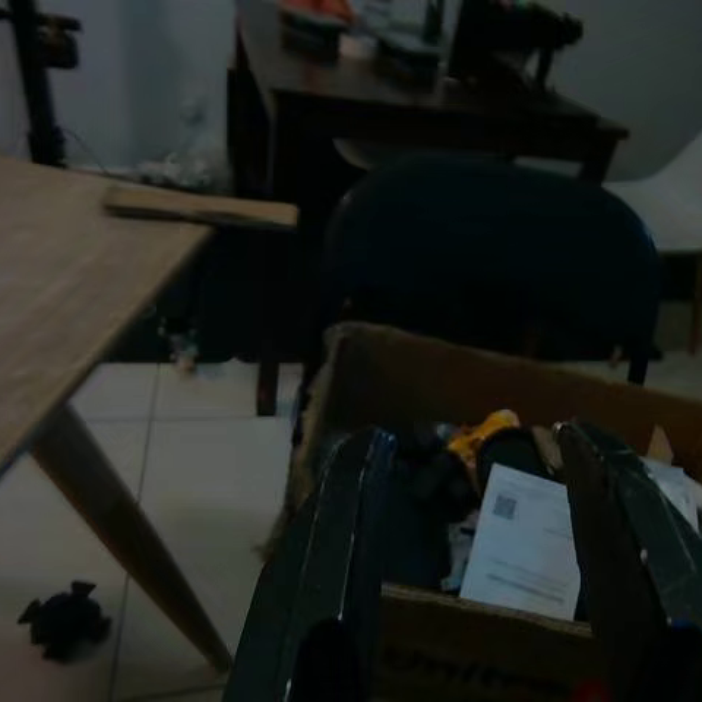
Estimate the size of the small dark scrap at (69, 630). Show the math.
True size: about 9.2 cm
Endpoints: (52, 596), (81, 655)
Size in pixels = sqrt((81 - 52)^2 + (655 - 596)^2) = 66 px
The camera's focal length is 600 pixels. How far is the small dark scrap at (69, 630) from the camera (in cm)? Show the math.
Depth = focal length * true size / size in pixels = 600 * 9.2 / 66 = 83.6 cm
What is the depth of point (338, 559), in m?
0.073
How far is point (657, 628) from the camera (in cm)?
6.7
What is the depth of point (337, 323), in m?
0.700
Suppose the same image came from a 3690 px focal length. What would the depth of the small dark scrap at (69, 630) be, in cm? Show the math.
Depth = focal length * true size / size in pixels = 3690 * 9.2 / 66 = 514.4 cm
